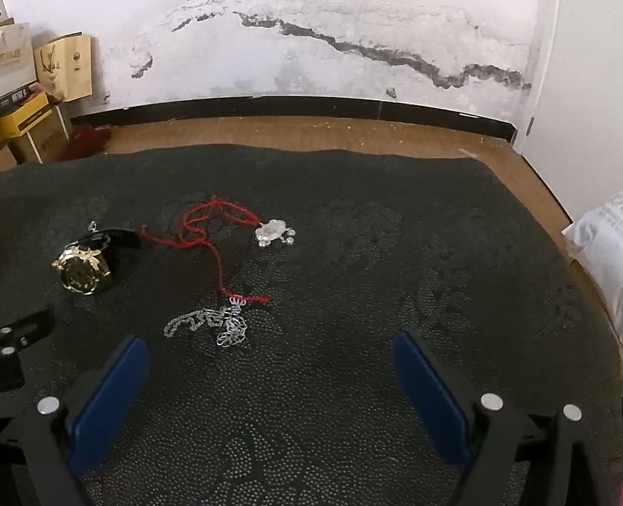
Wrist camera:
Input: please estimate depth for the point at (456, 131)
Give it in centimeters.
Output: 153.7 centimeters or so.
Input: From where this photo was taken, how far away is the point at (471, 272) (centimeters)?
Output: That's 29.1 centimeters.
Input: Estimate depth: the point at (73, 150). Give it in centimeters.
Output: It's roughly 117.7 centimeters from the lens.
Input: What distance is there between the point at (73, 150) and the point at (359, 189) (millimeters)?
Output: Estimated: 1492 millimeters.
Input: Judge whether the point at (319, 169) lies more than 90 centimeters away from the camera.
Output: no
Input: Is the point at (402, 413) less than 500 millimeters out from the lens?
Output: yes
